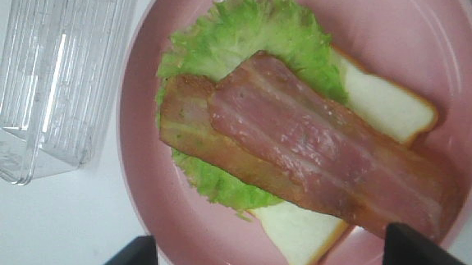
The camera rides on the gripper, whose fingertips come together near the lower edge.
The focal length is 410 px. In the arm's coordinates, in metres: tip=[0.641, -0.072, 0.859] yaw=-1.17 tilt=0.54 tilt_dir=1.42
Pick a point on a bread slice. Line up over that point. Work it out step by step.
Bread slice: pixel (304, 233)
Spot straight below the gripper: (338, 204)
Gap right in the image: about -0.020 m
Gap up in the image: about -0.019 m
Image right, in the arm's axes = (cos(yaw), sin(yaw)) = (cos(-1.17), sin(-1.17)) = (0.390, -0.921)
Image up, in the arm's axes = (-sin(yaw), cos(yaw)) = (0.921, 0.390)
Move = gap right * image right + gap up * image up = -0.020 * (0.390, -0.921) + (-0.019) * (0.921, 0.390) = (-0.025, 0.011) m
Target = tip + move = (0.641, -0.072) + (-0.025, 0.011) = (0.616, -0.061) m
Length of the move = sqrt((-0.025)^2 + 0.011^2) = 0.027 m
Lined up to begin with (within 0.02 m)? 0.027 >= 0.02, so no
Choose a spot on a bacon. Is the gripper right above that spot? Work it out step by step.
Bacon: pixel (356, 175)
Spot straight below the gripper: (338, 204)
Gap right in the image: about 0.008 m
Gap up in the image: about 0.014 m
Image right, in the arm's axes = (cos(yaw), sin(yaw)) = (cos(-1.17), sin(-1.17)) = (0.390, -0.921)
Image up, in the arm's axes = (-sin(yaw), cos(yaw)) = (0.921, 0.390)
Move = gap right * image right + gap up * image up = 0.008 * (0.390, -0.921) + 0.014 * (0.921, 0.390) = (0.016, -0.002) m
Target = tip + move = (0.641, -0.072) + (0.016, -0.002) = (0.657, -0.074) m
Length of the move = sqrt(0.016^2 + (-0.002)^2) = 0.016 m
Lined up (within 0.02 m)? 0.016 < 0.02, so yes
